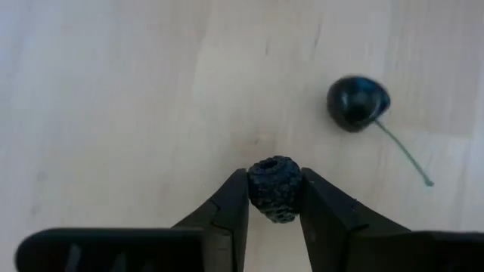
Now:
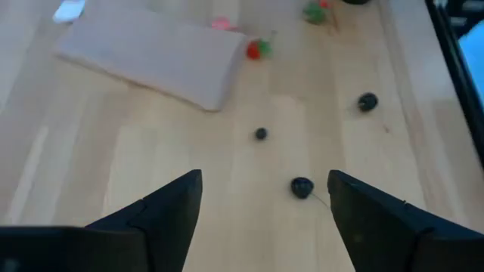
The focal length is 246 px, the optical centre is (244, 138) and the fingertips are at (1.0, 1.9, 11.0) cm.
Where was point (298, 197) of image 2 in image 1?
[342, 127]
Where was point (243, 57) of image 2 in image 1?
out of view
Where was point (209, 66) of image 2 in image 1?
out of view
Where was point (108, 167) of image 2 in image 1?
out of view
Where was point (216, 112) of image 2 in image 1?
out of view
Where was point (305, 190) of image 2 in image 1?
[365, 111]
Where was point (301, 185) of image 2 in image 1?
[357, 97]
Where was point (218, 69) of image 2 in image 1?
out of view
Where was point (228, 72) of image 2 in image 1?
out of view
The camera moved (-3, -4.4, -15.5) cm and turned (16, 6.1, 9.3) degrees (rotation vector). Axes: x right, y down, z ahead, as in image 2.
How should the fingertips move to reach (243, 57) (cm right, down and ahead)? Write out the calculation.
In image 1: out of view, so can't triangulate
Depth by eye ≈ 34.0 cm
Right of the camera = (x - centre x) · depth / focal length = (243 - 244) · 34.0 / 246 = -0.1 cm
Down from the camera = (y - centre y) · depth / focal length = (57 - 138) · 34.0 / 246 = -11.2 cm
Offset = (right, down, depth) - fingertips = (-0.1, -11.2, 34.0) - (1.0, 1.9, 11.0) = (-1.1, -13.1, 23.0) cm
Would closing now pinch that exact spot? no
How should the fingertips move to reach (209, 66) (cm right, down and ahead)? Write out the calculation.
In image 1: out of view, so can't triangulate
Depth by eye ≈ 32.0 cm
Right of the camera = (x - centre x) · depth / focal length = (209 - 244) · 32.0 / 246 = -4.6 cm
Down from the camera = (y - centre y) · depth / focal length = (66 - 138) · 32.0 / 246 = -9.4 cm
Offset = (right, down, depth) - fingertips = (-4.6, -9.4, 32.0) - (1.0, 1.9, 11.0) = (-5.6, -11.3, 21.0) cm
Would closing now pinch that exact spot? no
